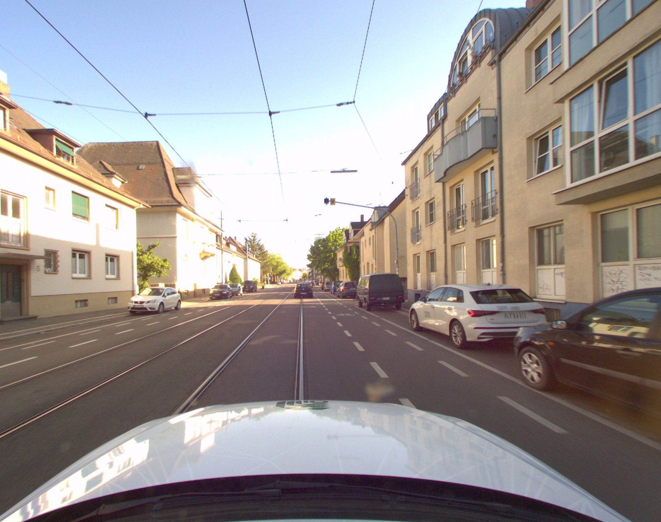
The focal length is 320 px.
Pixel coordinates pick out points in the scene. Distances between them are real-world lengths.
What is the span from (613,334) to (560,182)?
6.96 m

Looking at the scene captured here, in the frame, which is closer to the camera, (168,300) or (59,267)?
(59,267)

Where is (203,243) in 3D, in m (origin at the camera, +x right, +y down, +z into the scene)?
(-13.78, -1.86, 33.44)

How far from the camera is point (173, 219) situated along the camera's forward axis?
28.2 meters

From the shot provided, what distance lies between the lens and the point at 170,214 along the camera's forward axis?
28.1m

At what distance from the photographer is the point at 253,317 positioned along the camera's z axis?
13.6 metres

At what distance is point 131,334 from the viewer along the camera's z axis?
30.1ft

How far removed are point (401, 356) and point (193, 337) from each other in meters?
5.83

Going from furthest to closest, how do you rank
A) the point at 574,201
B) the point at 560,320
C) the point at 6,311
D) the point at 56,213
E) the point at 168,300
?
the point at 168,300
the point at 56,213
the point at 6,311
the point at 574,201
the point at 560,320

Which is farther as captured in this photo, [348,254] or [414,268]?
[348,254]

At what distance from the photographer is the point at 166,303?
55.0 ft

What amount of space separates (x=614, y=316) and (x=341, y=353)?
4.38 meters

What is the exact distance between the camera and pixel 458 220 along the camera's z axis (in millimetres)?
15065

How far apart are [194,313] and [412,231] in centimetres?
1378

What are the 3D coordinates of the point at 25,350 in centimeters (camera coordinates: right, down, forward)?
(-748, 216, 701)

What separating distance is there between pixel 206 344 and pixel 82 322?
8.44 m

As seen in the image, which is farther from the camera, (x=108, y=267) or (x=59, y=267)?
(x=108, y=267)

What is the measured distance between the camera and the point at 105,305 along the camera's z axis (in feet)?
56.0

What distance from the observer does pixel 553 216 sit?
9675mm

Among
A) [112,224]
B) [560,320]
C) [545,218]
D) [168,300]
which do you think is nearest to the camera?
[560,320]

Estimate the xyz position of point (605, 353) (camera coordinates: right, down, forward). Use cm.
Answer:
(292, 99, 373)

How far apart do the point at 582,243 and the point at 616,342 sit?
20.2 ft

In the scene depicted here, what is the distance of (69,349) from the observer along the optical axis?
22.9 feet
